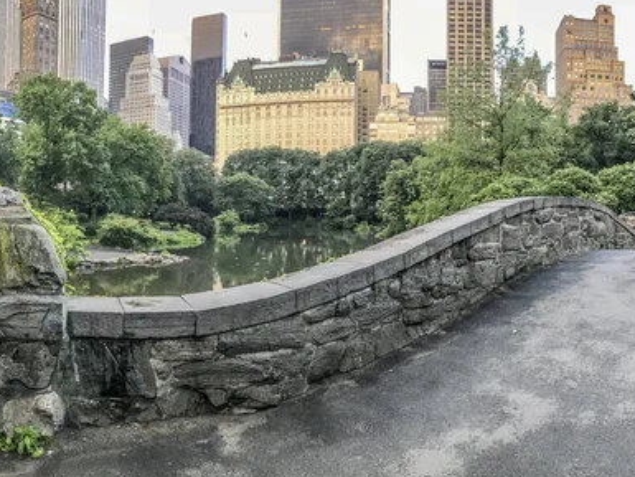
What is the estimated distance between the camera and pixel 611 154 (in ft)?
86.8

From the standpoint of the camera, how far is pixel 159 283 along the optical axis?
2750 cm

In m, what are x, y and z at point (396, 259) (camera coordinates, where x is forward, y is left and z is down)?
(4.40, -0.58, 0.16)

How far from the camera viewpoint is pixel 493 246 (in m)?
5.86

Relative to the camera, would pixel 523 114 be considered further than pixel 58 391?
Yes

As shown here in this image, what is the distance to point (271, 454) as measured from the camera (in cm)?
312

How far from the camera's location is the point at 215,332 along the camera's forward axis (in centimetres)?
343

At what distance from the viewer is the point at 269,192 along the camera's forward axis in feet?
231

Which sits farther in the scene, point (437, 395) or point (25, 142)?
point (25, 142)

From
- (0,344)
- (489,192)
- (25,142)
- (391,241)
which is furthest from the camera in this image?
(25,142)

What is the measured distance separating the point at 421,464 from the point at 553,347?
1.90m

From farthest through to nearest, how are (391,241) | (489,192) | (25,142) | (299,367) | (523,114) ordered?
(25,142)
(523,114)
(489,192)
(391,241)
(299,367)

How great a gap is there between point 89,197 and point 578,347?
39.5m

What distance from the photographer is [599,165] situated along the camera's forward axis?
89.8 feet

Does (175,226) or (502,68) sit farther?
(175,226)

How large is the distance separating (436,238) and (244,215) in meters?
62.9

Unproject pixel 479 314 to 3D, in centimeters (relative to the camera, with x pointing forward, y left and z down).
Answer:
(524, -140, 66)

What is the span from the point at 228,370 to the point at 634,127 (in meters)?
26.0

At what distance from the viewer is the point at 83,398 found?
3302mm

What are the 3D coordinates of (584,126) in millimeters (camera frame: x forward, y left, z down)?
(27731, -12230, -5173)

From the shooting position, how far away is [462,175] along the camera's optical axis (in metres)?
17.2

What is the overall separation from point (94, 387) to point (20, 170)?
133 ft

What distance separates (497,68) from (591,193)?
19.9 feet
